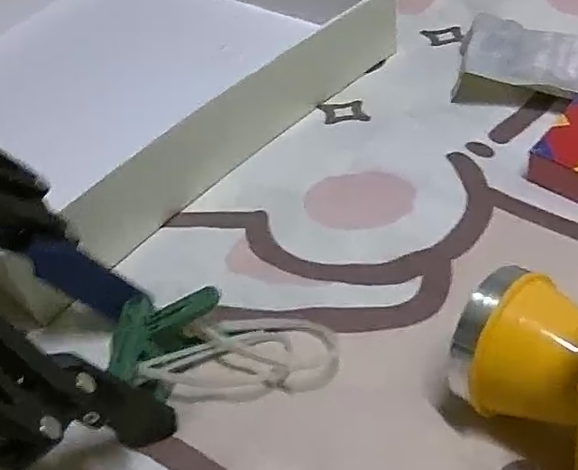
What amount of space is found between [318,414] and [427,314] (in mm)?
59

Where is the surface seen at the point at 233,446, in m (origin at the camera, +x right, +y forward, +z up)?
(-0.019, 0.224, -0.073)

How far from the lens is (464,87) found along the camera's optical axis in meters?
0.361

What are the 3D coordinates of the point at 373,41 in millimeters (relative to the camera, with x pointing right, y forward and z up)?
(48, 385, 115)

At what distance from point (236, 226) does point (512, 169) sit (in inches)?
5.18

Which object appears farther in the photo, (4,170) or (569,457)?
(4,170)

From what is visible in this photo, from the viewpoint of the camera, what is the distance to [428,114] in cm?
34.9

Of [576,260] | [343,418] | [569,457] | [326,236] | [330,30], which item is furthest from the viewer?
[330,30]

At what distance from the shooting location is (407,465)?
8.22 inches

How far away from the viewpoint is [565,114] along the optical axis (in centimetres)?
30.6

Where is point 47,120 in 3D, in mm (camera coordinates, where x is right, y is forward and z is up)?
(-152, 410, 79)

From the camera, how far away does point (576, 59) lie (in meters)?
0.324

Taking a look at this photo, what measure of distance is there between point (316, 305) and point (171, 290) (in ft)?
0.217

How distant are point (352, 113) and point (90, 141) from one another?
14.9 centimetres

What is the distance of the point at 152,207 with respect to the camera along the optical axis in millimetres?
313

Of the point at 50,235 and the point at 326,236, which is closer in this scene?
the point at 50,235

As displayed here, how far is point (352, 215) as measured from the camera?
0.978 ft

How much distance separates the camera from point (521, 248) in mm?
267

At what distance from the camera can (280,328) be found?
0.845 ft

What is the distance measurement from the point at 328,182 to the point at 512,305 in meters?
0.138

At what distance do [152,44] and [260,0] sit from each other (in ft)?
0.263

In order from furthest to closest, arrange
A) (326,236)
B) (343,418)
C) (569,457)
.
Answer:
(326,236)
(343,418)
(569,457)

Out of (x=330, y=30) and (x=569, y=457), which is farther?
(x=330, y=30)
